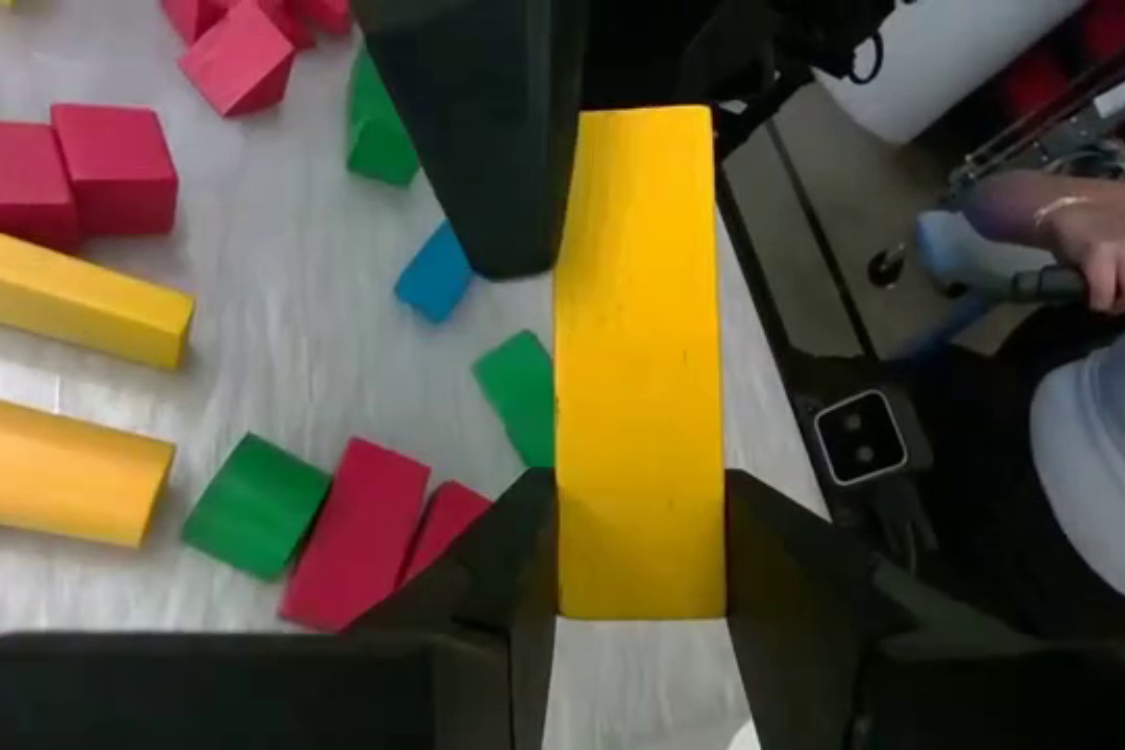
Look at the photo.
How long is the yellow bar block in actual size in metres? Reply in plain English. About 0.07 m, I think.
